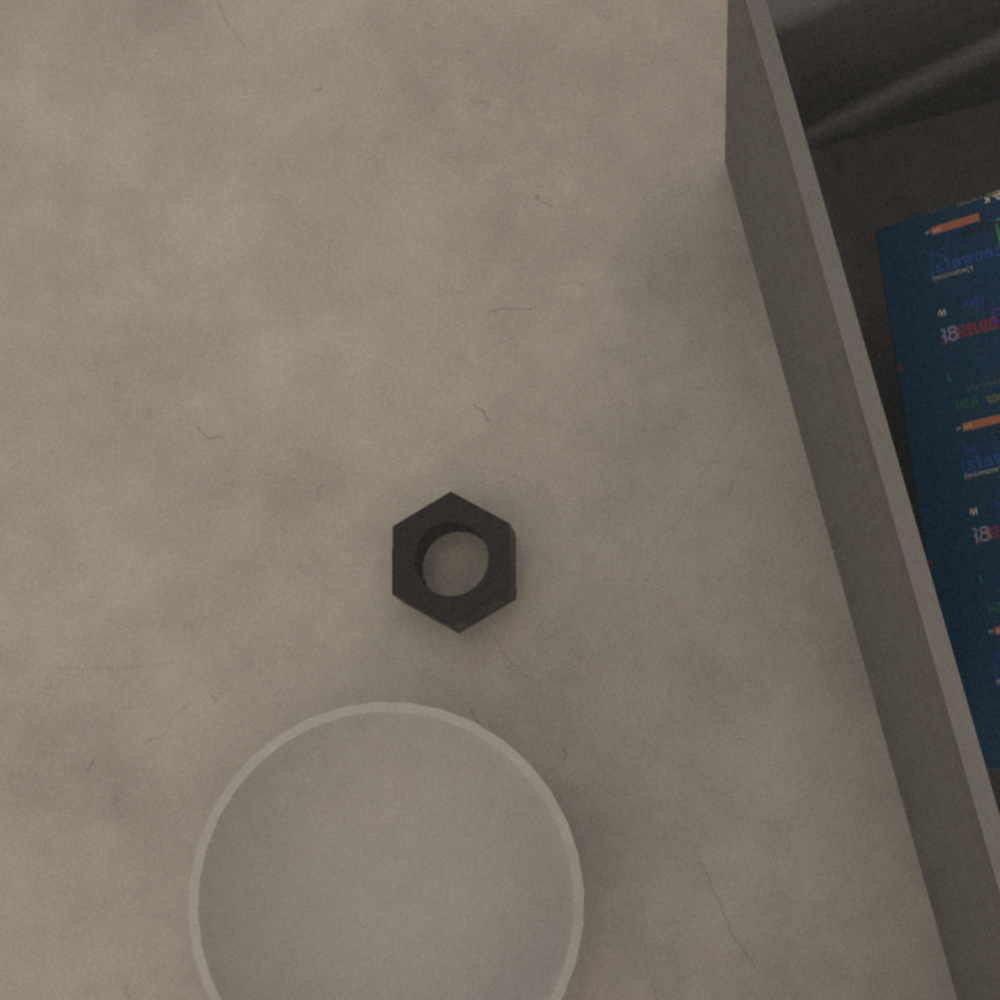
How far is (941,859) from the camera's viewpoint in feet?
1.898

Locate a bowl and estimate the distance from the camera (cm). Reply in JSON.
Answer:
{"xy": [386, 867], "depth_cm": 65.6}

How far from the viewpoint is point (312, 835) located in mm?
656

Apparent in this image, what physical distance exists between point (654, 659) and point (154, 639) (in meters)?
0.168

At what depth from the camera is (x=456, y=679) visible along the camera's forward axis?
0.669 m

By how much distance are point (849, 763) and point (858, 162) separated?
0.660 ft

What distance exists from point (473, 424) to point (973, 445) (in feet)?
0.604

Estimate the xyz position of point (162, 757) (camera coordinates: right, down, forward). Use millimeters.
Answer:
(-112, 86, 674)

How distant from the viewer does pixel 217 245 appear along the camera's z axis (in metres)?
0.704

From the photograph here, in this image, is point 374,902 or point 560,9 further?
point 560,9

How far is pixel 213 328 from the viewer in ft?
2.293

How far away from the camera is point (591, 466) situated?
26.64 inches

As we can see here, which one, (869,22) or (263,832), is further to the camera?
(263,832)

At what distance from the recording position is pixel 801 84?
62.3cm

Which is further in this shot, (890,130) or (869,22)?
(890,130)

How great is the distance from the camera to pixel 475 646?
67.0cm

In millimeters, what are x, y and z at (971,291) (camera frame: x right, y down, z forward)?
(133, -59, 570)

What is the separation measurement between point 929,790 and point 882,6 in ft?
0.731
